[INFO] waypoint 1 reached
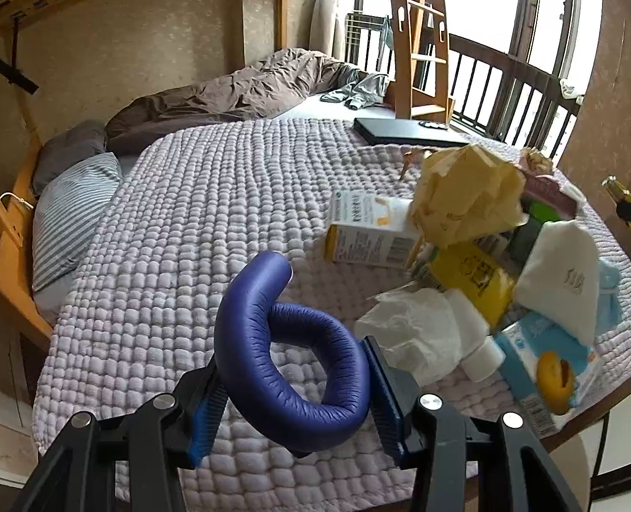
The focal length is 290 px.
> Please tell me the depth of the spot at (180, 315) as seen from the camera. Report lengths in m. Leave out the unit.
0.160
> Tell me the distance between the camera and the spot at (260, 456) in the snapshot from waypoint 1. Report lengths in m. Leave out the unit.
0.112
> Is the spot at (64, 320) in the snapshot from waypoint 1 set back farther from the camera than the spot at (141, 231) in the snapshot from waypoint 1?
nope
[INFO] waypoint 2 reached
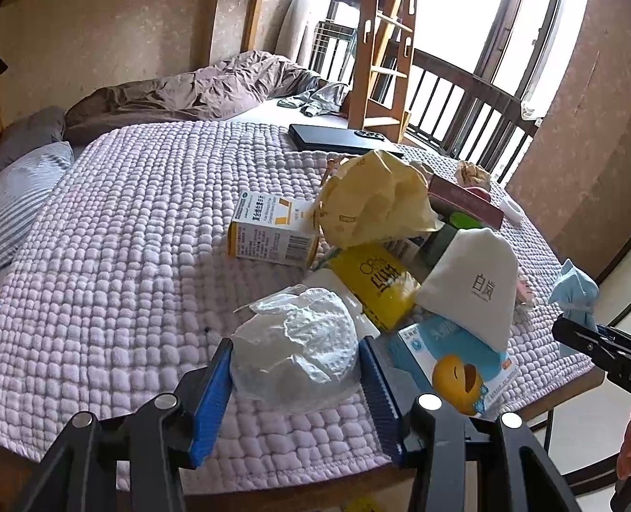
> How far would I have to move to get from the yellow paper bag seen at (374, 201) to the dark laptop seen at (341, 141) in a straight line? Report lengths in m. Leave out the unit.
0.239
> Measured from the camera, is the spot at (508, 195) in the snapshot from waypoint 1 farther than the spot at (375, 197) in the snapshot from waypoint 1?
nope
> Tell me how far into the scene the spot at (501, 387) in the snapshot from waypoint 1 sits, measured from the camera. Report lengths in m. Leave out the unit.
0.145
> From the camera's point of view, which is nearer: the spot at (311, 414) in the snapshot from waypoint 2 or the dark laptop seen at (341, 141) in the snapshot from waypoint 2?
spot at (311, 414) in the snapshot from waypoint 2
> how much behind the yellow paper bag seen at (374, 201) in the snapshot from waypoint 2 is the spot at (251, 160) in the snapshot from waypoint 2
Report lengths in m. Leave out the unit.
0.146
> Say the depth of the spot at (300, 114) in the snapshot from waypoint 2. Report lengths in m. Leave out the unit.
1.604
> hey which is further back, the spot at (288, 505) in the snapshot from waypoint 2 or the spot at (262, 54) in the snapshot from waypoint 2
spot at (262, 54) in the snapshot from waypoint 2
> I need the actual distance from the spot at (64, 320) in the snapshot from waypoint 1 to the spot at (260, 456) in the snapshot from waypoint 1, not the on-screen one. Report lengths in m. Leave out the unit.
0.159
